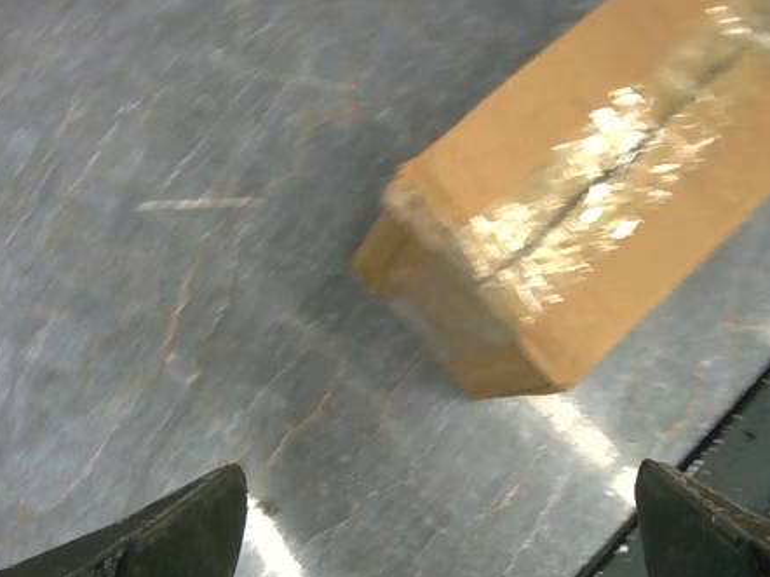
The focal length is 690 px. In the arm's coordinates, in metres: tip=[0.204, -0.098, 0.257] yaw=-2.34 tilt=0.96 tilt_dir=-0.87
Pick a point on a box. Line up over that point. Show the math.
Box: at (565, 206)
Where the gripper would land: (379, 456)
Offset right in the image ≈ 0.070 m
Offset up in the image ≈ 0.105 m
Image right, in the arm's axes = (cos(yaw), sin(yaw)) = (cos(-2.34), sin(-2.34)) = (-0.696, -0.718)
Image up, in the arm's axes = (-sin(yaw), cos(yaw)) = (0.718, -0.696)
Move = offset right × image right + offset up × image up = 0.070 × (-0.696, -0.718) + 0.105 × (0.718, -0.696) = (0.027, -0.123) m
New position = tip + move = (0.204, -0.098) + (0.027, -0.123) = (0.231, -0.221) m
Distance to move = √(0.027² + (-0.123)²) = 0.126 m
Lined up before moving (within 0.02 m)? 0.126 ≥ 0.02, so no
